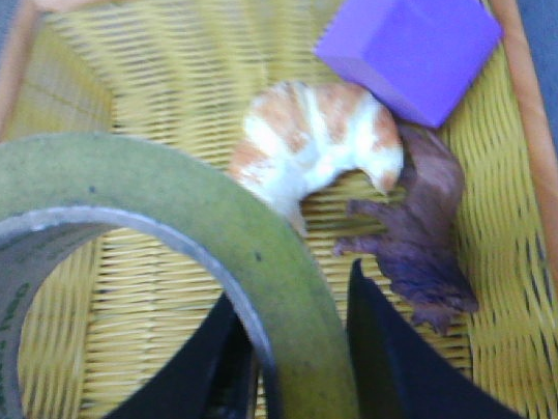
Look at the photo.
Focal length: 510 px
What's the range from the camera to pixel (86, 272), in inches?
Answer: 12.2 in
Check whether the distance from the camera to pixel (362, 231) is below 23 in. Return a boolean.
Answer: true
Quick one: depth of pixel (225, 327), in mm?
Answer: 94 mm
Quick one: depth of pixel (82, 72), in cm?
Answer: 32.5 cm
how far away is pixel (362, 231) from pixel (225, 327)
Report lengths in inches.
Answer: 8.2 in
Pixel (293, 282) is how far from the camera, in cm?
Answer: 9.1 cm
